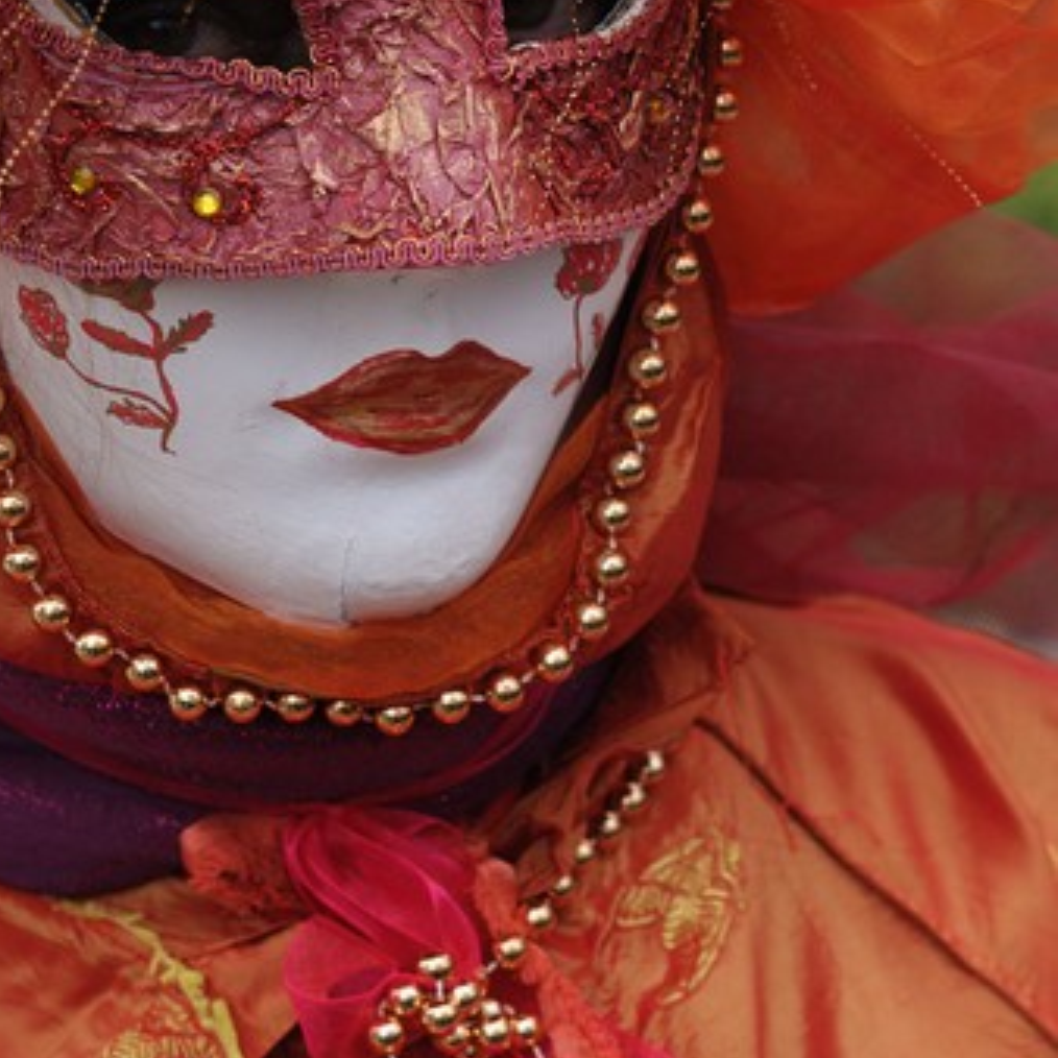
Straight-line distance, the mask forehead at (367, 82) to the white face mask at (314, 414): 0.078 metres.
